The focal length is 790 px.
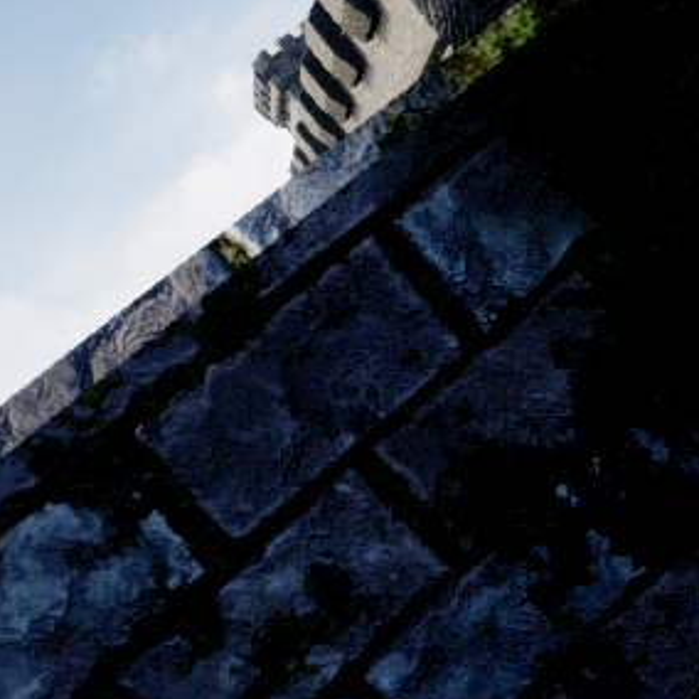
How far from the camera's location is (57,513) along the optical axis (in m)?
0.90

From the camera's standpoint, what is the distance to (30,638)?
2.92 ft

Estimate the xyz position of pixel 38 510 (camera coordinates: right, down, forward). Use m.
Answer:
(-0.31, 0.18, 0.90)

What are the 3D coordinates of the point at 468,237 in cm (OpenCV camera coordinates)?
(15, -13, 96)

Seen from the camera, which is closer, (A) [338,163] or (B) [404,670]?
(B) [404,670]

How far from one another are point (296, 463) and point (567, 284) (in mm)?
397

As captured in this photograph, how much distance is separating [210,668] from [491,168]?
26.3 inches

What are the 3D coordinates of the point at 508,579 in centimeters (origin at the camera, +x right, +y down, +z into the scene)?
(20, 29, 94)

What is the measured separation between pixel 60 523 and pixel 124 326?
8.8 inches

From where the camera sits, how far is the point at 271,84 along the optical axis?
75009 mm

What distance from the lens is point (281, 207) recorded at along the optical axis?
97 cm

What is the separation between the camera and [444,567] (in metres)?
0.93

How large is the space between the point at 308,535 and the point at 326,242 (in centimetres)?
34

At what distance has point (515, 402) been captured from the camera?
3.12ft

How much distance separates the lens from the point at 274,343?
0.93 m

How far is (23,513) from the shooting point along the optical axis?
896 millimetres

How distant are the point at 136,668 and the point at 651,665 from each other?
0.63 meters

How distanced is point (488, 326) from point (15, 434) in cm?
53

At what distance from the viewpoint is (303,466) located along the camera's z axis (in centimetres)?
92
